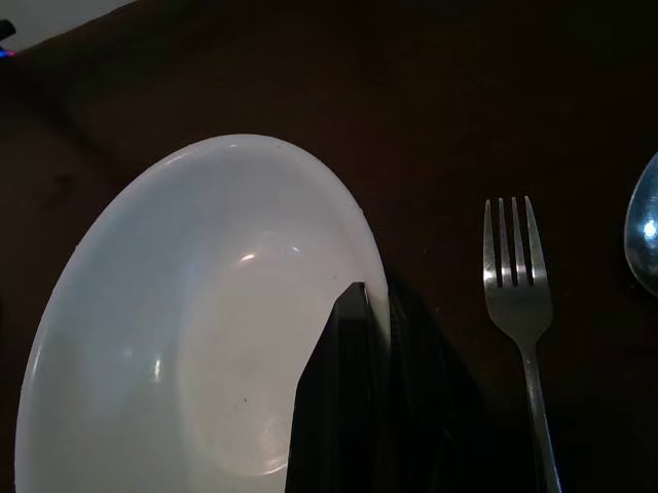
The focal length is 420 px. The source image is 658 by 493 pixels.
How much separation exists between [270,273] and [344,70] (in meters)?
0.199

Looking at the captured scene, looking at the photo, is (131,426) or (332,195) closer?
(332,195)

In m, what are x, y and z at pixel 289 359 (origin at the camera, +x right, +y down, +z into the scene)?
(-0.014, 0.039, 0.136)

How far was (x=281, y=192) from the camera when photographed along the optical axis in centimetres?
13.7

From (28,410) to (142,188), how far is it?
8.7cm

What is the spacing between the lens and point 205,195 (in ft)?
0.498

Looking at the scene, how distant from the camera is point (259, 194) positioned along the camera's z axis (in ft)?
0.471

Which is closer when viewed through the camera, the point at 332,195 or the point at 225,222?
the point at 332,195

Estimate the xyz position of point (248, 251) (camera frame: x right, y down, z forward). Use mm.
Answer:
(-32, 3, 159)

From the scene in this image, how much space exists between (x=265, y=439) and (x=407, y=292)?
7.8cm

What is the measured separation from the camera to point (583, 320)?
0.503ft

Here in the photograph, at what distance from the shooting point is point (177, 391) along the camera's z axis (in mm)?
155

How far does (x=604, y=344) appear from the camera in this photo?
0.484 ft

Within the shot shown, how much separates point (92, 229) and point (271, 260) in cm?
7.1

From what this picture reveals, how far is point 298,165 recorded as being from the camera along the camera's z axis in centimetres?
11.6

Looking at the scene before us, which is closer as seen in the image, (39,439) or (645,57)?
(39,439)

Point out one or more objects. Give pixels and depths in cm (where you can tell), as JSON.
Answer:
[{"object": "spoon", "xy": [646, 229]}, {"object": "fork", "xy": [518, 298]}, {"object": "plate", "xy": [194, 339], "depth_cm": 16.1}]

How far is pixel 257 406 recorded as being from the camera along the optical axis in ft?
0.449
